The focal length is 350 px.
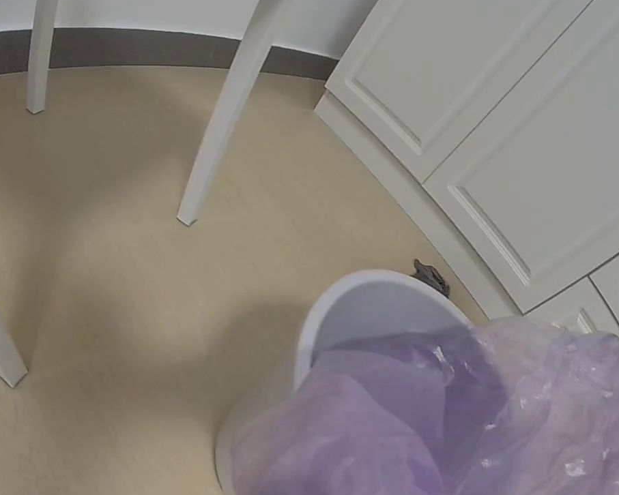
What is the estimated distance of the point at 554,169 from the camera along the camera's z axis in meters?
0.667

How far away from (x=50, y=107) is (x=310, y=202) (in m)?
0.546

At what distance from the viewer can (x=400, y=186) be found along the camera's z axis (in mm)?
931

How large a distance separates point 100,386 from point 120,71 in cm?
71.8

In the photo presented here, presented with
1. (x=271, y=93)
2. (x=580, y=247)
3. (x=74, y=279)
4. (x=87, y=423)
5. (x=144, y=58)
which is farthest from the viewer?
(x=271, y=93)

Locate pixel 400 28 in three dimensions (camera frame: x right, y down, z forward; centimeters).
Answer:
(22.7, -54.4, 80.7)

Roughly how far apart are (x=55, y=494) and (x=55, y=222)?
0.348 metres

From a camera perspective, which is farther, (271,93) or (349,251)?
(271,93)

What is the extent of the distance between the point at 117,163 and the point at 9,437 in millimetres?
447

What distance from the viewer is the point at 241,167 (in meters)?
0.700

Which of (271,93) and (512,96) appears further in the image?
(271,93)

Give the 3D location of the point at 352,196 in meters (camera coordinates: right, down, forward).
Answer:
(0.102, -0.123, 0.849)

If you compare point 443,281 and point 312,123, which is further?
point 312,123

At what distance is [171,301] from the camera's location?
440mm

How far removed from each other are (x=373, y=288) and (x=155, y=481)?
11.60 inches

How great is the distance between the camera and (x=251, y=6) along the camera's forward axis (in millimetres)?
852

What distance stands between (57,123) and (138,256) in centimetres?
32.8

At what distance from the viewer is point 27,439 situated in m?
0.252

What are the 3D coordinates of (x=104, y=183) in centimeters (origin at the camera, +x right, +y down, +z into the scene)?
(-31.9, -11.0, 50.5)

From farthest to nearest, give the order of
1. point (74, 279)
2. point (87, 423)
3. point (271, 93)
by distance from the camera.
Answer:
point (271, 93), point (74, 279), point (87, 423)

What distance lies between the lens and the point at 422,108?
828mm

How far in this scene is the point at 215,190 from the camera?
62.2 cm

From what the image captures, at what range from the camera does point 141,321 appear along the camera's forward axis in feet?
1.317
